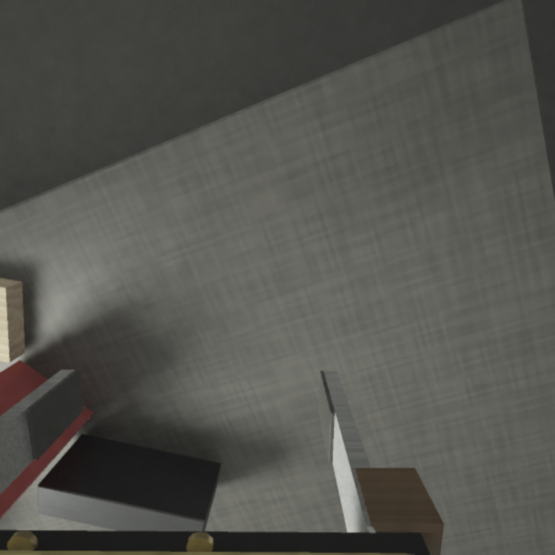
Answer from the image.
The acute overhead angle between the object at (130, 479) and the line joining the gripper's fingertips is 11°.
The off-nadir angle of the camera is 16°.
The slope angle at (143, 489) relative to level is 90°.
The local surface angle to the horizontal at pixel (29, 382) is 90°.
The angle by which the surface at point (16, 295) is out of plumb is 0°.
